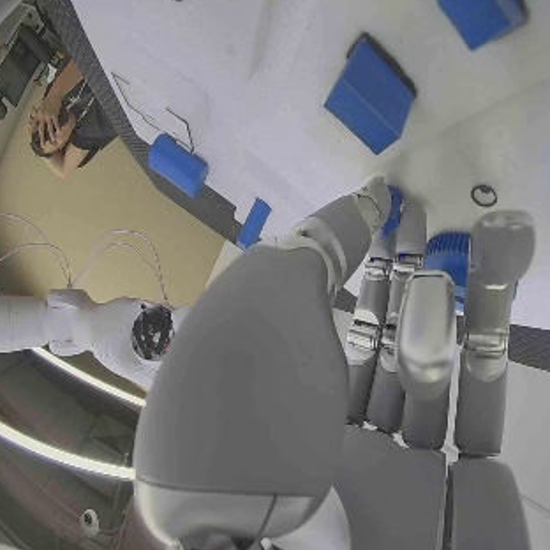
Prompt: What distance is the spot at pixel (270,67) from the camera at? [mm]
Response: 91 millimeters

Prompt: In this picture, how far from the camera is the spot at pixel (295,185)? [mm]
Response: 170 millimeters

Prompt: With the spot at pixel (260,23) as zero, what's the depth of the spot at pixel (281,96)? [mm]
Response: 32 millimeters

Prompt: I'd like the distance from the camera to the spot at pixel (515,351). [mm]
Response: 181 millimeters

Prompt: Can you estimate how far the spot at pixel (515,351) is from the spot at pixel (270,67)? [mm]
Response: 328 millimeters

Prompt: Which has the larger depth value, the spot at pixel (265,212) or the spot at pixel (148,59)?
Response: the spot at pixel (265,212)

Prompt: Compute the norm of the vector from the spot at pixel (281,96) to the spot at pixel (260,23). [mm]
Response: 34 millimeters

